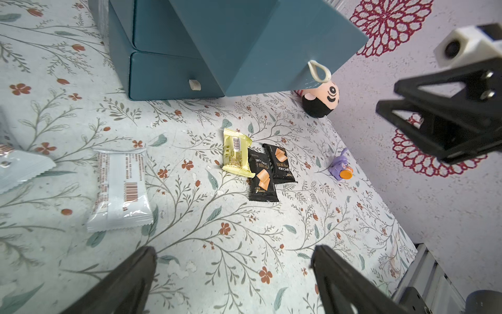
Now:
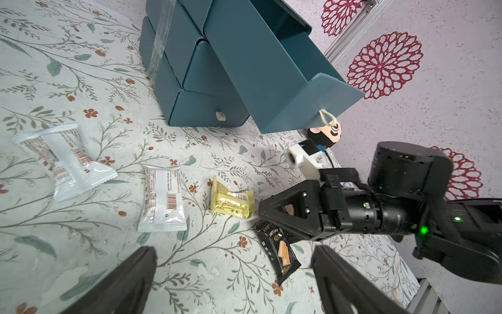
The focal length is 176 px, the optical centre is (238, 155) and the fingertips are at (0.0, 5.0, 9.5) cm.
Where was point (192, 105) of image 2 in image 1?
[155, 72]
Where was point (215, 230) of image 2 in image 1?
[191, 219]
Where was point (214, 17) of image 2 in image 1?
out of view
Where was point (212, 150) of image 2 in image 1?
[188, 127]
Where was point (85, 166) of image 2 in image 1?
[3, 157]
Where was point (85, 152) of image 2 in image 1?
[9, 139]
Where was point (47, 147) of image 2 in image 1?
out of view
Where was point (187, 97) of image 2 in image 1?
[145, 60]
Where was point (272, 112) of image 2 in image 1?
[235, 63]
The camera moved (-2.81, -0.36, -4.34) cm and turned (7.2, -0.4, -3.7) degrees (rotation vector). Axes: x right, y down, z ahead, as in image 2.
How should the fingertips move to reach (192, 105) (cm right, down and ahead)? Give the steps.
Match in image 1: (155, 72)
Lens distortion: small
Corrected for the turn = (155, 72) rotated by (-7.2, 0.4, 3.7) degrees = (165, 93)
Parallax in x = 165 - 192 = -27 px
Pixels from centre = 165 - 238 = -73 px
Depth = (focal length * move right - pixels from centre * move ahead) / parallax = (176 * (-2.81) - (-73) * (-4.34)) / (-27) = (-494.56 - 316.82) / (-27) = -811.38 / (-27) = 30.1 cm
Right of the camera: about -7.9 cm
Down from the camera: about -8.0 cm
From the fingertips = (right, down, depth) - fingertips = (-7.9, -8.0, 30.1) - (0.0, 5.0, 9.5) = (-7.9, -13.0, 20.6) cm
Would closing now pinch that exact spot? no
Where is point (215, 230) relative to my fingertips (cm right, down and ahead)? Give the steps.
Match in image 1: (191, 219)
Lens distortion: small
Corrected for the turn = (191, 219) rotated by (-7.2, 0.4, 3.7) degrees = (185, 242)
Parallax in x = 185 - 215 = -30 px
Pixels from centre = 185 - 238 = -53 px
Depth = (focal length * move right - pixels from centre * move ahead) / parallax = (176 * (-2.81) - (-53) * (-4.34)) / (-30) = (-494.56 - 230.02) / (-30) = -724.58 / (-30) = 24.2 cm
Right of the camera: about -3.2 cm
Down from the camera: about 9.7 cm
From the fingertips = (right, down, depth) - fingertips = (-3.2, 9.7, 24.2) - (0.0, 5.0, 9.5) = (-3.2, 4.7, 14.7) cm
Would closing now pinch that exact spot? no
